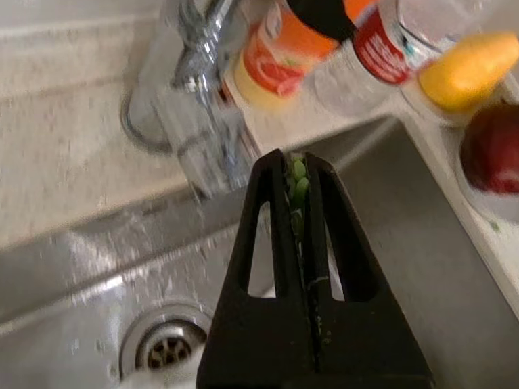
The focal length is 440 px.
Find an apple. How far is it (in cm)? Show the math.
Location: (504, 146)
Edges: (505, 195), (508, 103)
Size in pixels = √((508 − 505)² + (195 − 103)²) = 92 px
Actual size ≈ 8.5 cm
Distance from the camera = focal length × actual size ÷ size in pixels = 440 × 8.5 ÷ 92 = 40.7 cm
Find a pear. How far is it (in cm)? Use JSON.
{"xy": [467, 69], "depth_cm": 40.8}
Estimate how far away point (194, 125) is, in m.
0.242
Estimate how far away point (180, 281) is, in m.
0.466
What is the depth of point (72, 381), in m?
0.394
